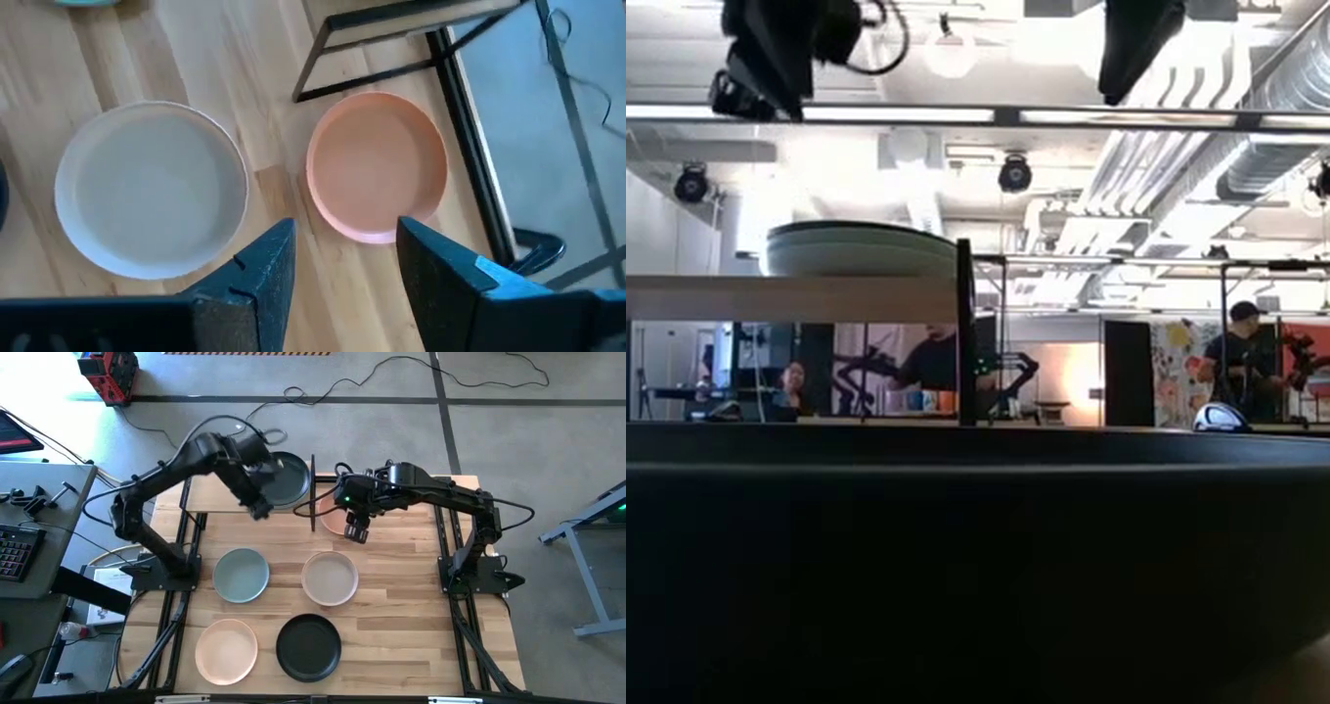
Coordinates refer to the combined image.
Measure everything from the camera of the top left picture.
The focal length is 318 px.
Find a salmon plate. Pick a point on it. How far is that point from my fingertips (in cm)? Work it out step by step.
Where the fingertips would meet: at (349, 230), depth: about 10.9 cm
Salmon plate: at (377, 178), depth: about 40.9 cm
Forward = object depth - fingertip depth = 40.9 - 10.9 = 30.0 cm
Right of the fingertips: about 6.5 cm
Down from the fingertips: about -1.6 cm
Total distance = sqrt(forward^2 + right^2 + down^2) = sqrt(30.0^2 + 6.5^2 + (-1.6)^2) = 30.7 cm
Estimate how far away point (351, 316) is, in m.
0.397
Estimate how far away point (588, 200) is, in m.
1.607
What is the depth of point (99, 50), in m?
0.338
